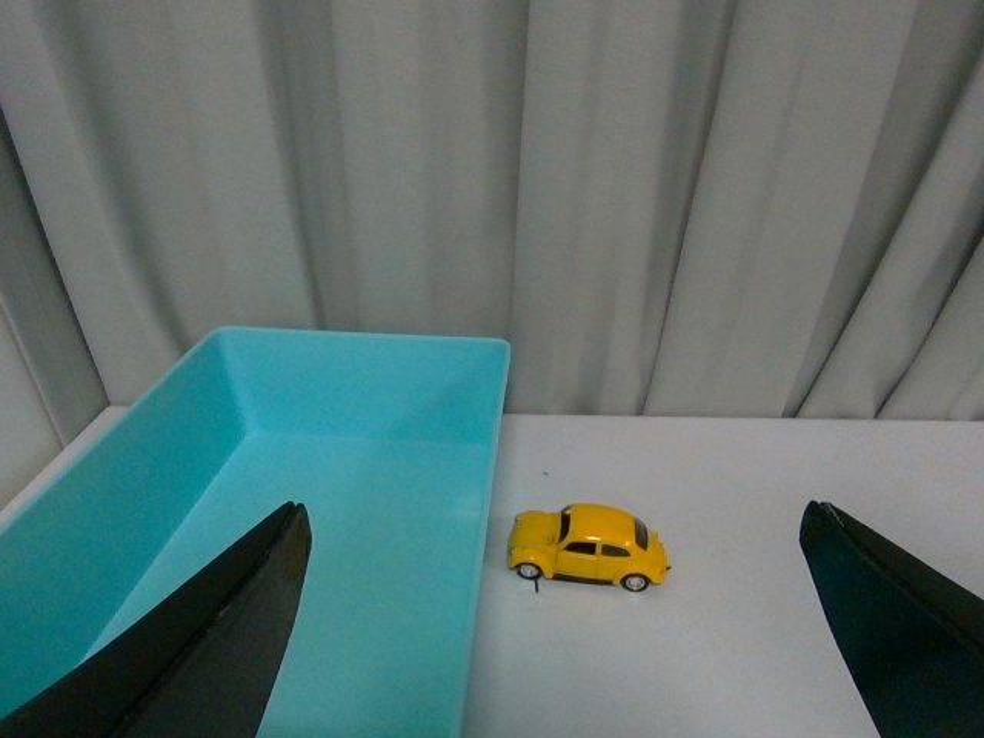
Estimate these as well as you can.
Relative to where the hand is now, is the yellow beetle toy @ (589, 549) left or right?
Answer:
Right.
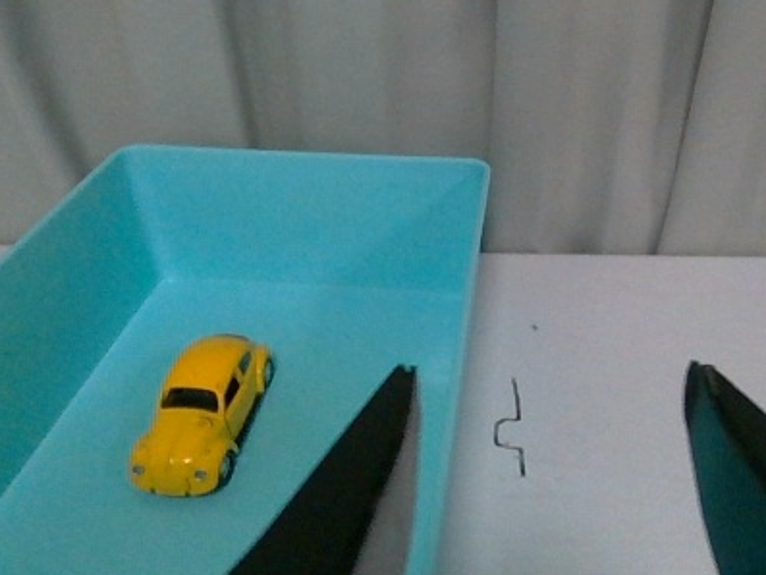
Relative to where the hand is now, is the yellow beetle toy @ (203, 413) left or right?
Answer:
Left.
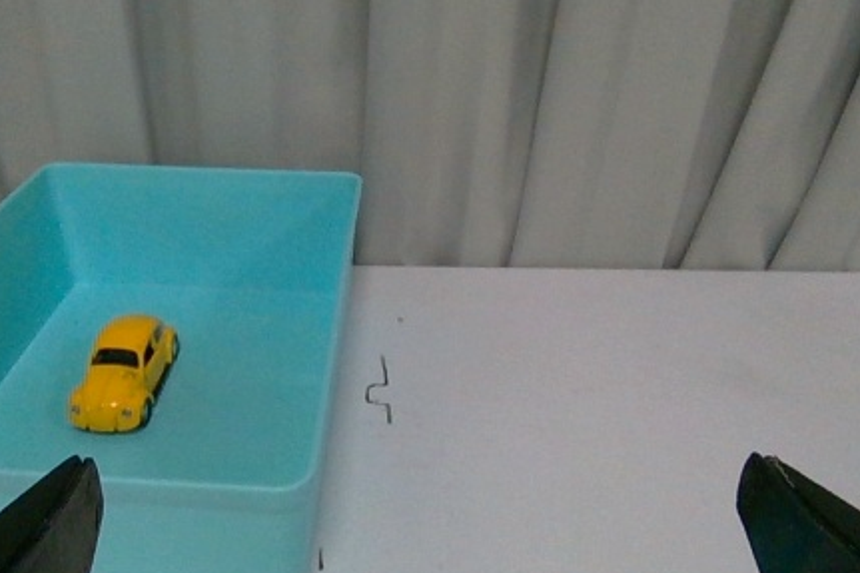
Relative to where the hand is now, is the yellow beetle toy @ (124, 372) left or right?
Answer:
Left.
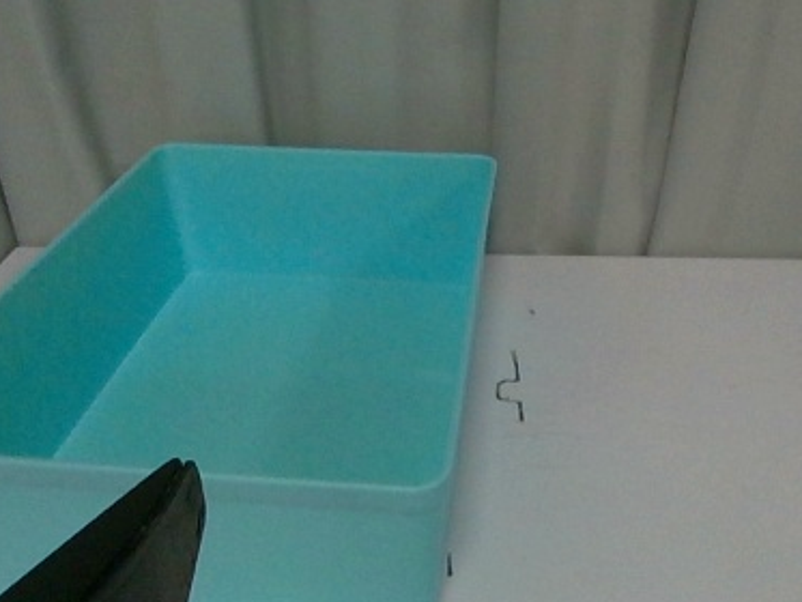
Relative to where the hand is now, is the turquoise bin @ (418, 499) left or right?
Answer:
Left.
